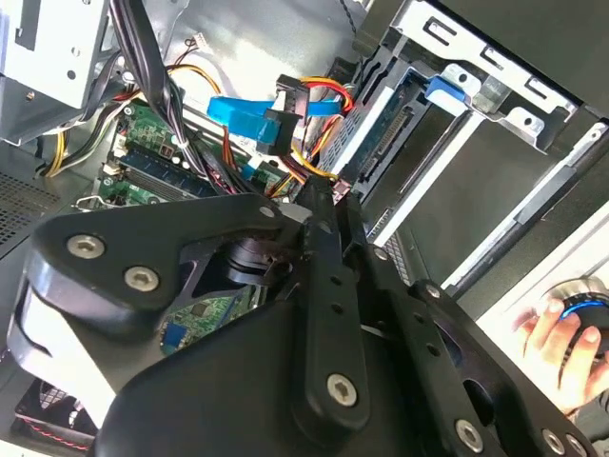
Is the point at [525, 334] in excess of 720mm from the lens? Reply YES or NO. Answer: NO
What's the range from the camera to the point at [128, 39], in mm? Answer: About 182mm
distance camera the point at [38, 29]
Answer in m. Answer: About 0.145m
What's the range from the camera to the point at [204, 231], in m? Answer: About 0.090m
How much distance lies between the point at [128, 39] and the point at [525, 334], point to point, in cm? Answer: About 44.8cm
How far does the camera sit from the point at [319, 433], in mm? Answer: About 59mm
